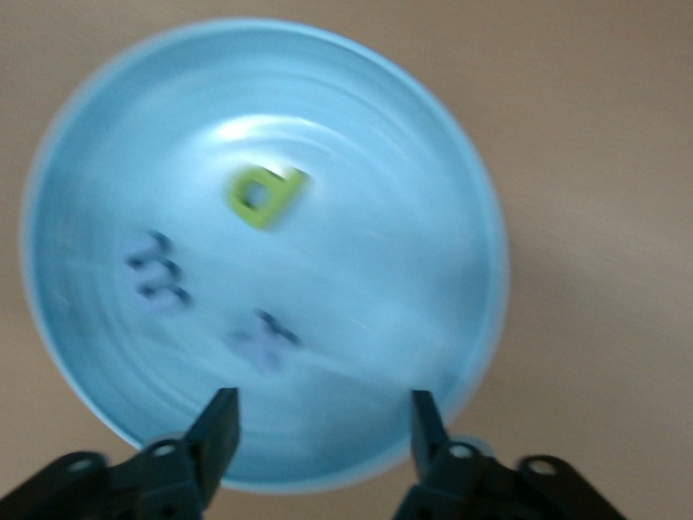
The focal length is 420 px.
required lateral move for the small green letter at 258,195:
Left
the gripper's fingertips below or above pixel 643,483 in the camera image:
Above
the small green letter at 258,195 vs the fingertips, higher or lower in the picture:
Higher
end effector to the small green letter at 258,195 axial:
2.9 cm
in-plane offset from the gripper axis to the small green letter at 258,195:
Left: 3.0 cm, up: 9.0 cm
